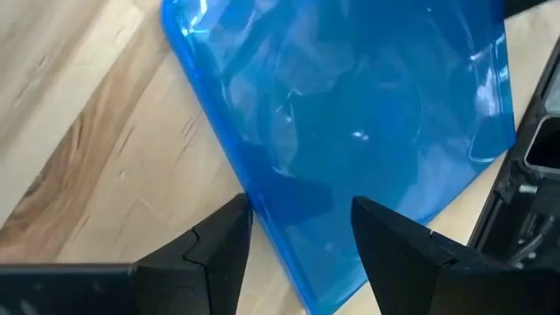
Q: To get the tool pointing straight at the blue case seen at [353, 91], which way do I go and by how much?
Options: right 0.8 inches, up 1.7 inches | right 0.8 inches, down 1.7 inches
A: right 0.8 inches, up 1.7 inches
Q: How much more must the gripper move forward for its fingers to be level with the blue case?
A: 1.0 inches
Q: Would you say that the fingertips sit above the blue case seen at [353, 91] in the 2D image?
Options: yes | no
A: no
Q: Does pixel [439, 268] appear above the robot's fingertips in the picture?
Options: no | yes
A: no
